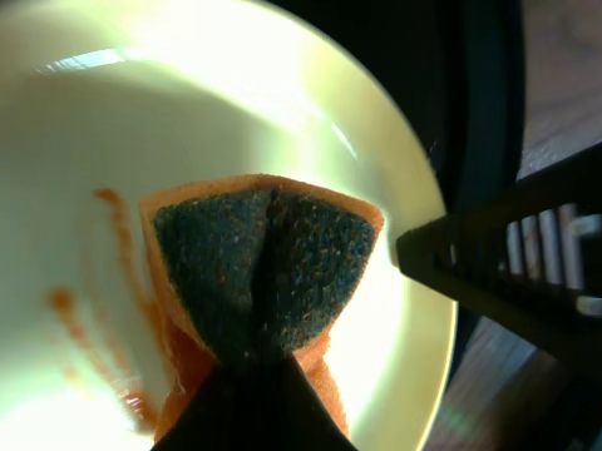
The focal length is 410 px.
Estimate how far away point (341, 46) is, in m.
0.16
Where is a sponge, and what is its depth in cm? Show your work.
Location: (260, 239)
Edges: (253, 363), (264, 175)
Size in the image = sqrt((264 - 253)^2 + (363 - 175)^2) = 188 px
Physical size ≈ 3.8 cm
Depth = focal length * physical size / size in the image = 410 * 3.8 / 188 = 8.3 cm
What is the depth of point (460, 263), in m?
0.13
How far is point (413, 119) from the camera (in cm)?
17.8
